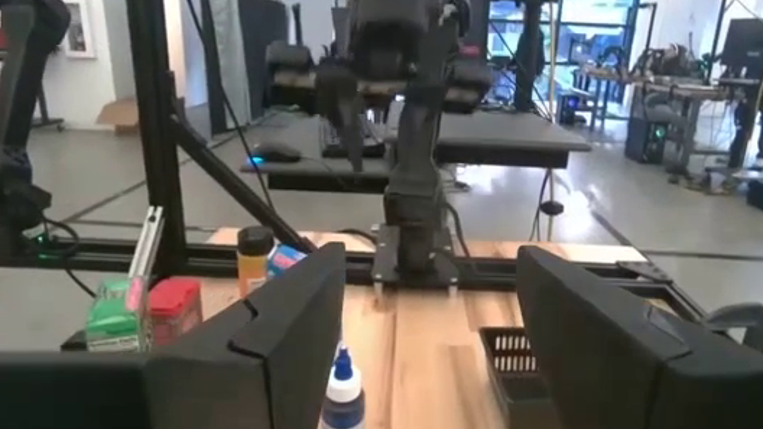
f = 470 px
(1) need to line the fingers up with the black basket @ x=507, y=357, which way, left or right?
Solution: right
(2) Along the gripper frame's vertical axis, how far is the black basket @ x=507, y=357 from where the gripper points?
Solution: down by 30.0 centimetres
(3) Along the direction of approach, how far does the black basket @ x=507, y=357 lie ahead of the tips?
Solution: 31.0 centimetres
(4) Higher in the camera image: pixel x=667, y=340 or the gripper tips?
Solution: the gripper tips
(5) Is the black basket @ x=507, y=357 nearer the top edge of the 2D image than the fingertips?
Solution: no
